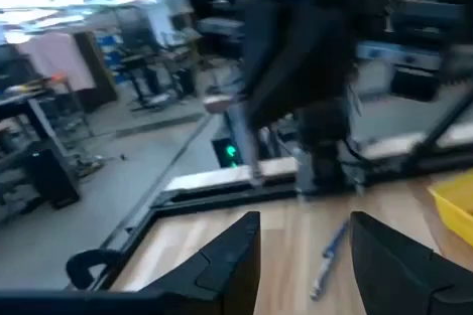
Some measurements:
Looking down the gripper's axis, how far ahead of the tips is the bluish crayon at x=329, y=259 (inches)? Roughly is fine. About 11 in.
The bluish crayon at x=329, y=259 is on the left or the right of the end effector? Right.
